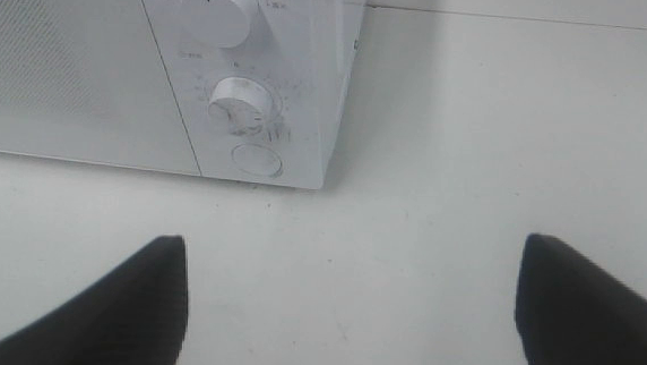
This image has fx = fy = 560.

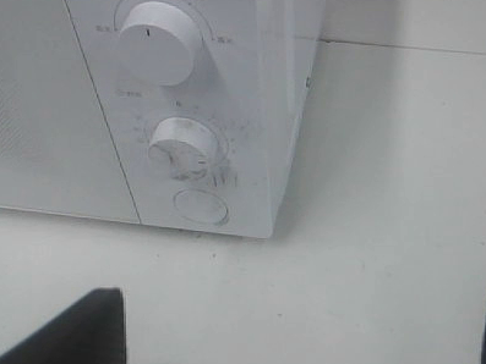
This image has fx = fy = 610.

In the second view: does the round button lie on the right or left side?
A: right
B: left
B
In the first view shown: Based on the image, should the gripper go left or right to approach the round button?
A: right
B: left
B
